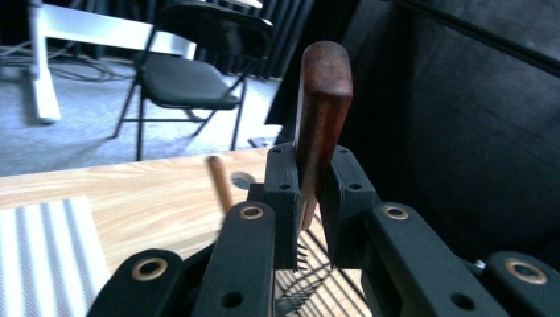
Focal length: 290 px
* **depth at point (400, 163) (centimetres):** 136.2
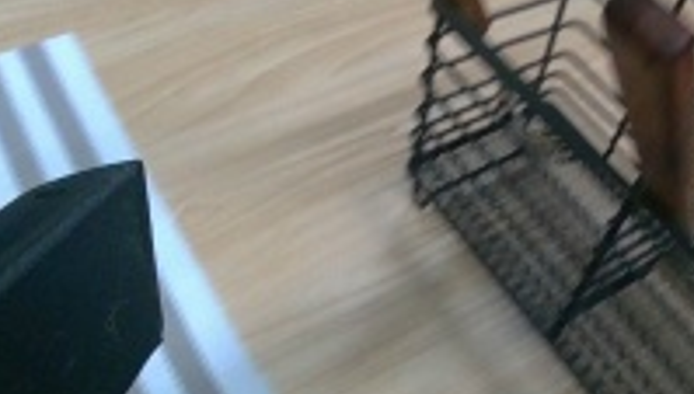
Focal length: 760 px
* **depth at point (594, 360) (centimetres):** 29.0
